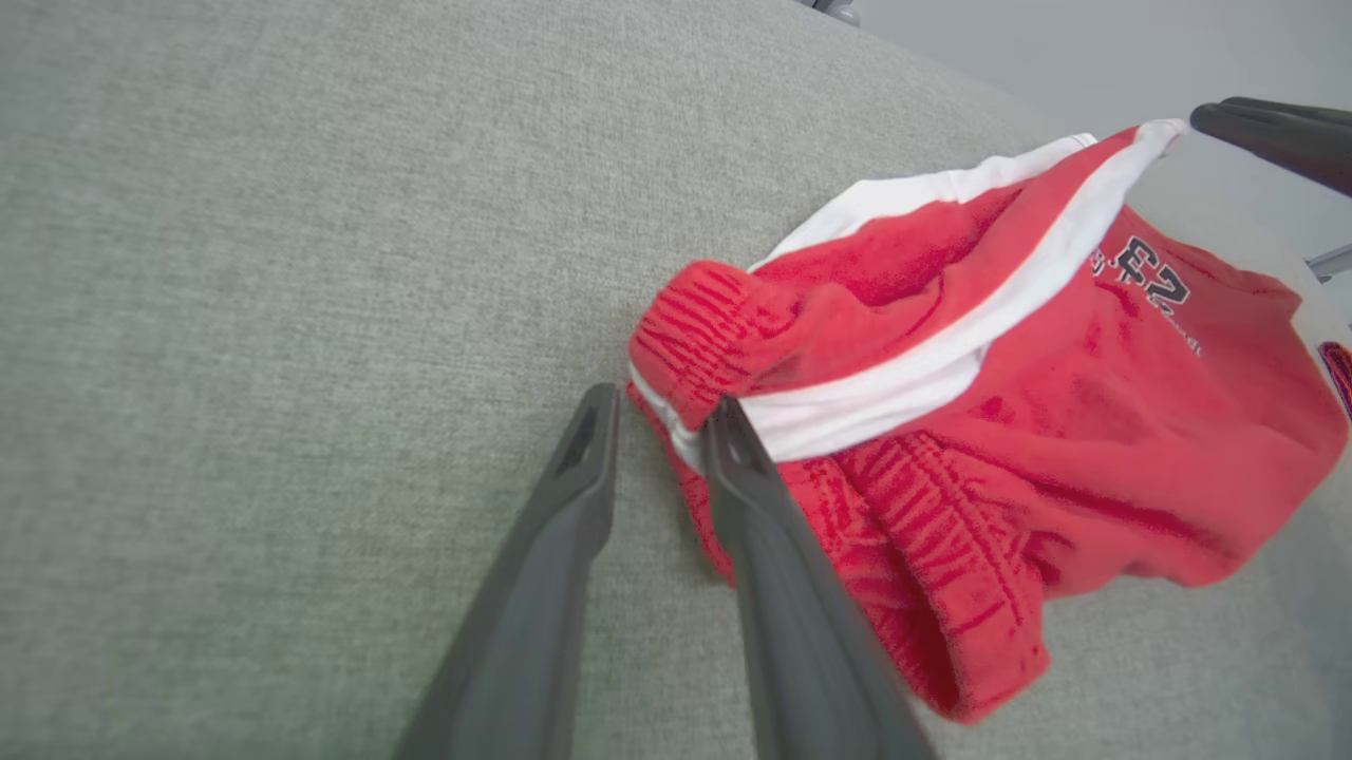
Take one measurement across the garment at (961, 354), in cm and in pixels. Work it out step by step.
Actual size ≈ 13.4 cm
Endpoints: (861, 182), (1097, 587)
Size in the image = √((1097 - 861)² + (587 - 182)²) = 469 px
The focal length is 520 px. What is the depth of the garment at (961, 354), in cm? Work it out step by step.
Depth = focal length × actual size / size in the image = 520 × 13.4 / 469 = 14.9 cm
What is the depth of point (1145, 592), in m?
0.158
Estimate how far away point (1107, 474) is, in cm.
12.2
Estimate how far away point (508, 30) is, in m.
0.164
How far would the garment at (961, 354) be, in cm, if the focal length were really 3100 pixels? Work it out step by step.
Depth = focal length × actual size / size in the image = 3100 × 13.4 / 469 = 88.6 cm
